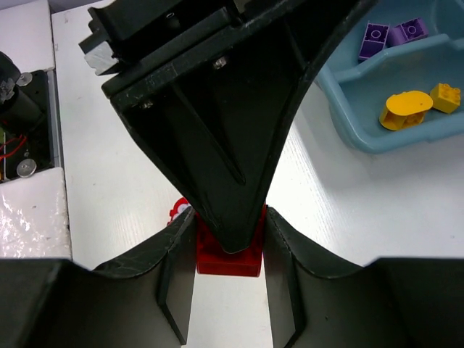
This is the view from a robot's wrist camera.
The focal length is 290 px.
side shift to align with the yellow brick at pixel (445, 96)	right 30.4 centimeters
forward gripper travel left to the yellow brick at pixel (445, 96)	26.5 centimeters
